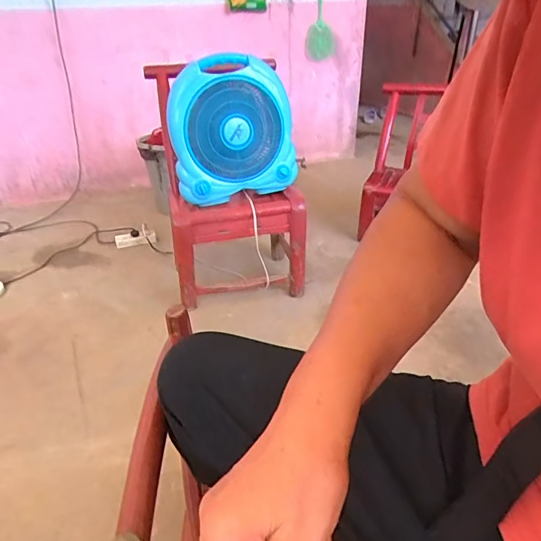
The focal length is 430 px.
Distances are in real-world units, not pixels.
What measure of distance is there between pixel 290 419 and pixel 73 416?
88.3 centimetres

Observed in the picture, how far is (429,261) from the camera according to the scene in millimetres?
320

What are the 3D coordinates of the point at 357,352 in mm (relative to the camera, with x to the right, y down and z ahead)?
(56, 53, 277)

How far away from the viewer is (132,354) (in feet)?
3.601

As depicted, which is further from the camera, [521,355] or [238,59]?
[238,59]

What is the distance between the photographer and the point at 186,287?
4.073ft

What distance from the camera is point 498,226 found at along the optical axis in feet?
0.807

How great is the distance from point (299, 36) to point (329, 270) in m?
1.484

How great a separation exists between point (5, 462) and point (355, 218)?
2.084m

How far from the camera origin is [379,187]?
1540mm

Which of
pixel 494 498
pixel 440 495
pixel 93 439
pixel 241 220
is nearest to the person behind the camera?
pixel 494 498

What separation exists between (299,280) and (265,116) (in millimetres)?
484

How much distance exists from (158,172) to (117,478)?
48.02 inches

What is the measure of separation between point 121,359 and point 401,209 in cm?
92.4

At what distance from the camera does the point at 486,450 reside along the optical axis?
0.329 m

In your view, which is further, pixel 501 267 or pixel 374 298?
pixel 374 298

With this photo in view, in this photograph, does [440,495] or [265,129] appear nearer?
[440,495]

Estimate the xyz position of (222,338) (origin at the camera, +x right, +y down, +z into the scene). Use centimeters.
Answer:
(-5.6, 8.0, 50.4)

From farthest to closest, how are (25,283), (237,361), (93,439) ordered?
(25,283), (93,439), (237,361)

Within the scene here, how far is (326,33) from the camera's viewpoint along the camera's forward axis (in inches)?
89.84

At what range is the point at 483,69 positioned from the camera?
24.9 centimetres

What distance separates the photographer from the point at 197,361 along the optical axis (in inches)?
18.38

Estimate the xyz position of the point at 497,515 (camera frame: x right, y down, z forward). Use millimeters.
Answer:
(149, 161, 282)
